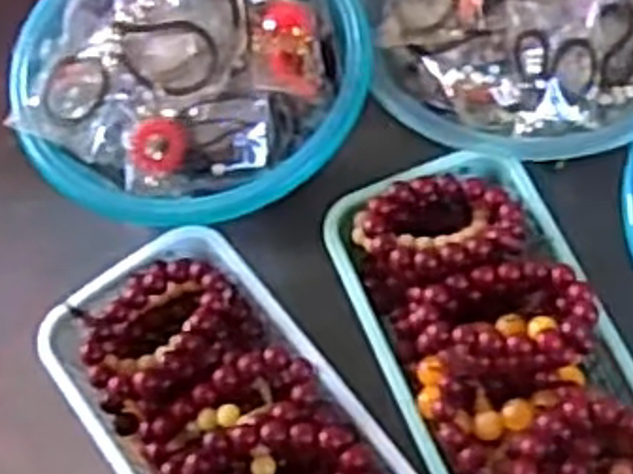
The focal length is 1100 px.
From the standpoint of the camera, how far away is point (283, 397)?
614 mm

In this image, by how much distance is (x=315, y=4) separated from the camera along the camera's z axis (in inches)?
28.72

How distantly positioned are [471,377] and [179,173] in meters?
0.217

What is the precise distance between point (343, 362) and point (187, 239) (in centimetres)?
13.1

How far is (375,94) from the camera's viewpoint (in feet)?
2.262

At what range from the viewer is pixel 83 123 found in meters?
0.697

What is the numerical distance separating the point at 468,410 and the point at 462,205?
5.49 inches

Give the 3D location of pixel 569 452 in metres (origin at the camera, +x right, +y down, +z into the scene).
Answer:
(0.139, 0.119, 0.599)

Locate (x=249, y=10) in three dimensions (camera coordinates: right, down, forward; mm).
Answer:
(-42, -142, 700)

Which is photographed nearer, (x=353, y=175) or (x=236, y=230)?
(x=236, y=230)

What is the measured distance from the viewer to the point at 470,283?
2.039ft

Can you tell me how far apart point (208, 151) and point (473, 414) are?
0.222m

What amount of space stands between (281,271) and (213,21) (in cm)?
16.3

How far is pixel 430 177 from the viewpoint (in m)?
0.667

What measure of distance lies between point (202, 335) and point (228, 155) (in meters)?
0.116

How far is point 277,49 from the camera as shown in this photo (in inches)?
26.88

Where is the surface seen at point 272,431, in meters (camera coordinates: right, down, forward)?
(-0.023, 0.103, 0.578)

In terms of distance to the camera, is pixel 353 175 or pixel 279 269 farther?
pixel 353 175

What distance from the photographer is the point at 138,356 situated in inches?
25.43

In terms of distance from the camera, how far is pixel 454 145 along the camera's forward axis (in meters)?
0.676
